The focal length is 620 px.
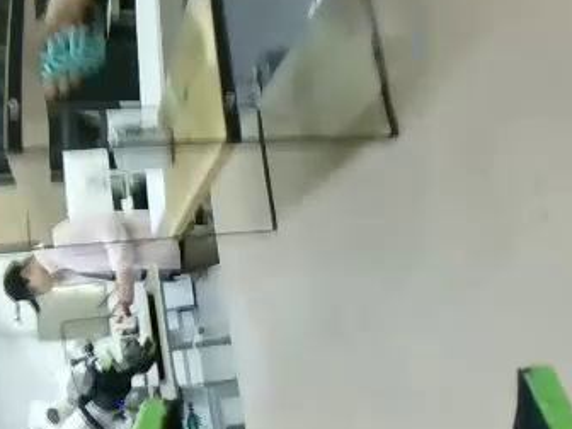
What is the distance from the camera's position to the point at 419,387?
1.812 feet

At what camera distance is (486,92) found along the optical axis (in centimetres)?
42.7

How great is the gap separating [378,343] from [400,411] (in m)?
0.076

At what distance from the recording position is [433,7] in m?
0.477

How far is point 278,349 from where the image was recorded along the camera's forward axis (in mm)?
963

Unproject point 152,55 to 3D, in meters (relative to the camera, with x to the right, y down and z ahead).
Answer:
(-0.524, -0.614, 2.283)

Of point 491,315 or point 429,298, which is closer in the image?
point 491,315

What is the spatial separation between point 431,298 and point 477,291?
69mm

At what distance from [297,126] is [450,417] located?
44.2 centimetres

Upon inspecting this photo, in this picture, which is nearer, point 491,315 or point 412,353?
point 491,315

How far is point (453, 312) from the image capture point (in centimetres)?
49.1

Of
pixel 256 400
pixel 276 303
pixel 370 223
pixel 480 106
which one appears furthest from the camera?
pixel 256 400

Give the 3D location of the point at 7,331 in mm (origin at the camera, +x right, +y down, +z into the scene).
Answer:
(-2755, 1142, 5539)

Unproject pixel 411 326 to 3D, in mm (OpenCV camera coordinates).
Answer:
(117, 105, 560)

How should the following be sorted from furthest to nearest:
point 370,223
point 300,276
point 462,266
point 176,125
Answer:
point 300,276
point 176,125
point 370,223
point 462,266

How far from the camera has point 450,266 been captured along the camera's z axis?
492 millimetres

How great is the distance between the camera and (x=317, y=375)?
0.810 meters

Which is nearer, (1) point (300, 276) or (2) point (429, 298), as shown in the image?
(2) point (429, 298)

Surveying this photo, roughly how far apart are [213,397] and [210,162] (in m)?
2.024

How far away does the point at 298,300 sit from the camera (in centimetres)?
85.3

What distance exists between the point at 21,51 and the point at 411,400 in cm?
47.6

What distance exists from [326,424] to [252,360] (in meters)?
0.337

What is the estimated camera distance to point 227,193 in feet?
3.910
